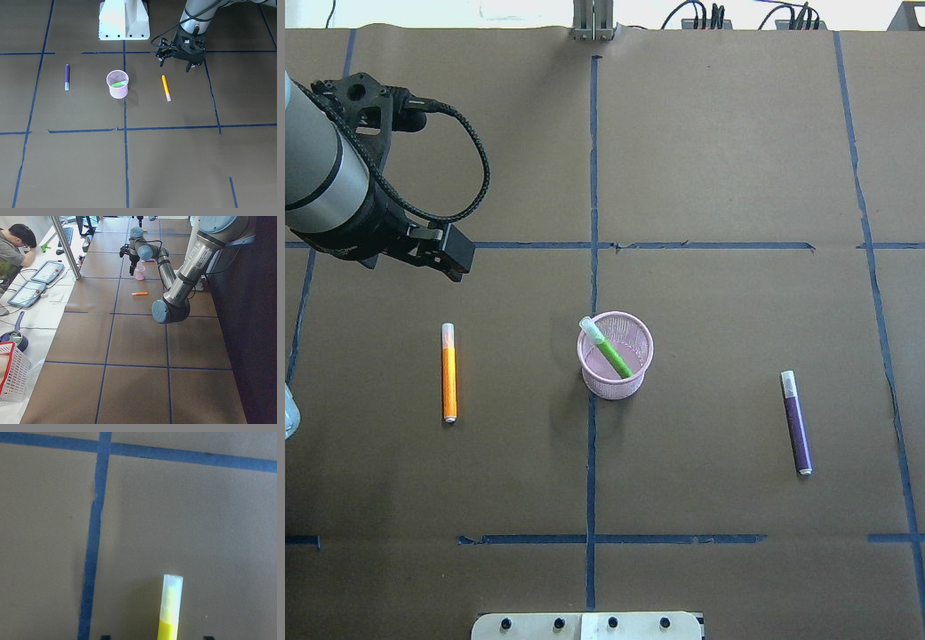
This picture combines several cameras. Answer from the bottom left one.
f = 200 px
What's the camera depth reading for the yellow pen located at <169, 605>? Reply in plain English.
Relative to the camera, the yellow pen located at <169, 605> sits at a depth of 0.158m.
Looking at this photo, what's the depth of the surface at <192, 598>? Reply in plain English.
By my estimate, the surface at <192, 598> is 0.170m from the camera.
Compute the depth of the surface at <255, 477> in camera coordinates. Reply in plain English.
From the viewpoint of this photo, the surface at <255, 477> is 0.171m away.
Estimate the camera's range to the surface at <67, 586>. Reply in plain English.
The surface at <67, 586> lies at roughly 0.169m from the camera.
